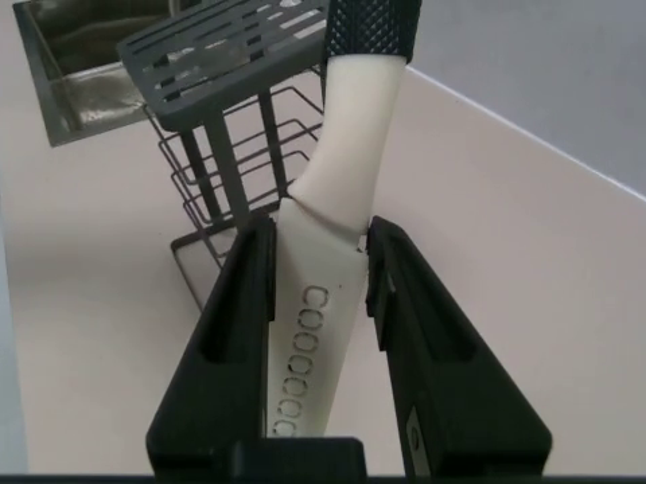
Query: Looking at this photo, is the surface at column 495, row 266 or the surface at column 136, row 160 farther from where the picture was taken?
Result: the surface at column 136, row 160
Query: Find which of the surface at column 96, row 96 and the surface at column 572, row 317 lies farther from the camera.
Result: the surface at column 96, row 96
Query: the depth at the surface at column 501, row 250 in centimetres?
Result: approximately 40.0 cm
Query: How far does the surface at column 45, row 362 lie from the point of view of this shot in centimetres?
Result: approximately 32.4 cm
Query: Please tell me the depth of the surface at column 93, row 421 as seen from the camera. Measure in centimetres.
Result: approximately 29.5 cm
